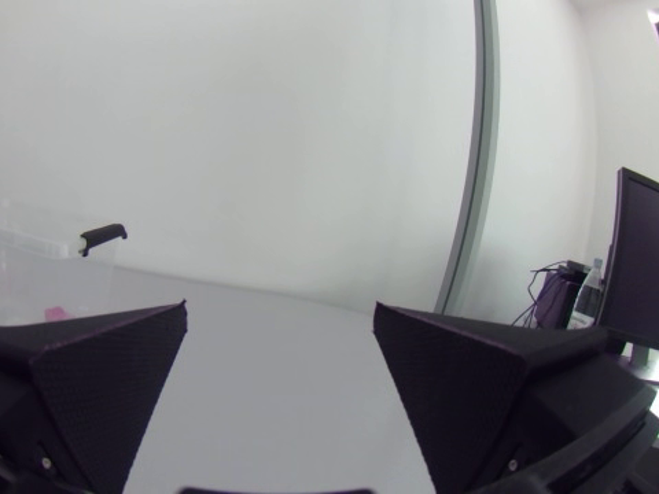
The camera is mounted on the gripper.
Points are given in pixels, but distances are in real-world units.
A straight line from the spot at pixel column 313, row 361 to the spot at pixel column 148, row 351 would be 463 millimetres long.
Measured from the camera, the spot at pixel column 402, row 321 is 89 millimetres away.
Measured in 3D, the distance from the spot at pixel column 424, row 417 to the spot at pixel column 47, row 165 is 926 millimetres.
